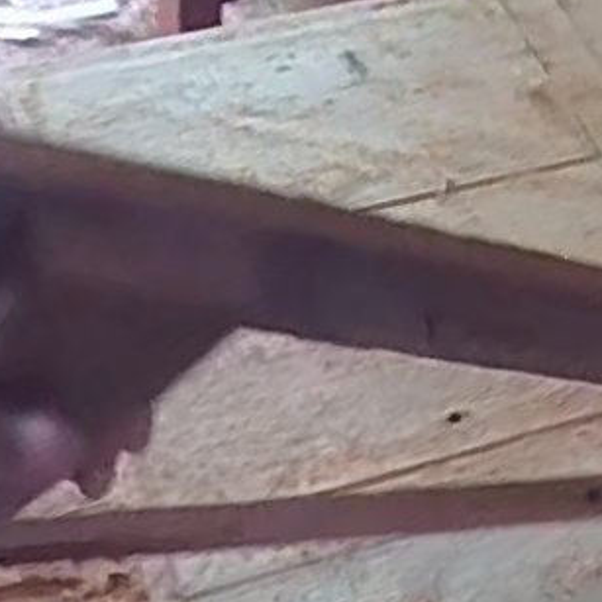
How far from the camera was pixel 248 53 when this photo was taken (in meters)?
0.857

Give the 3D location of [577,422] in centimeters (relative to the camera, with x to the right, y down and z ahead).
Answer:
(17.2, 7.6, 68.8)

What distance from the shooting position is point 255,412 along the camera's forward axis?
27.14 inches

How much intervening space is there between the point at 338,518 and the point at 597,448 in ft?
0.650

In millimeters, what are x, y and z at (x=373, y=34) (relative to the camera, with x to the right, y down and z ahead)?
(56, -203, 876)

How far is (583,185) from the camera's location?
804 mm

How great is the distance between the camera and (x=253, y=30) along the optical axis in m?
0.875

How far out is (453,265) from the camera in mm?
311

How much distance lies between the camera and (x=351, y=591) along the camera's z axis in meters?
0.621

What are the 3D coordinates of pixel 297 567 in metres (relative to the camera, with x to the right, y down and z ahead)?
(-0.002, 0.152, 0.629)

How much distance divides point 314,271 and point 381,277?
0.068 feet

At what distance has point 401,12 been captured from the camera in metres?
0.893

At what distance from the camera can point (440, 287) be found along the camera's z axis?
12.57 inches

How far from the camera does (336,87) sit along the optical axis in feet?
2.770
